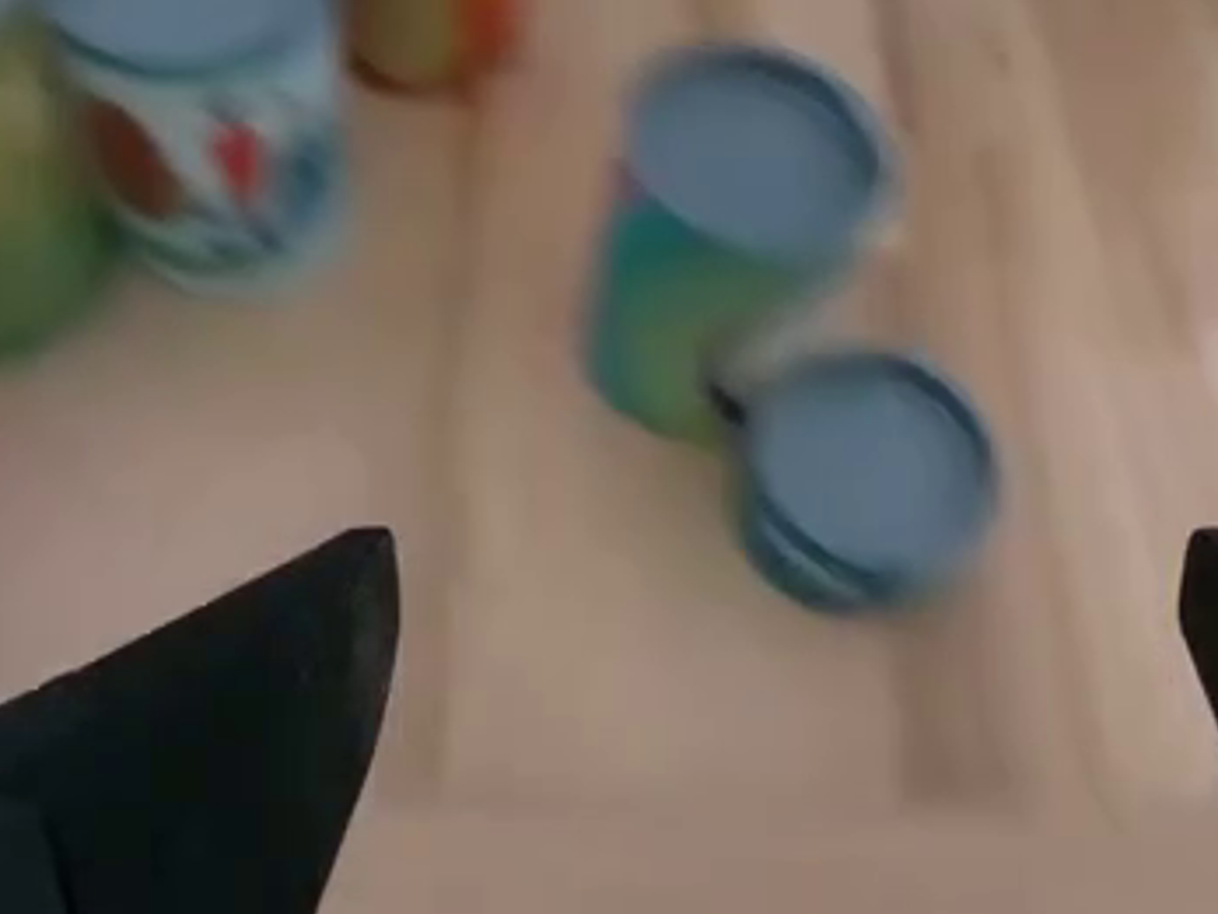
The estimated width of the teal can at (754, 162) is 2.2 in.
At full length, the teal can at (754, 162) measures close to 4.0 in.
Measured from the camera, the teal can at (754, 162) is 10.6 in away.
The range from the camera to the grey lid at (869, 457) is 11.3 in.
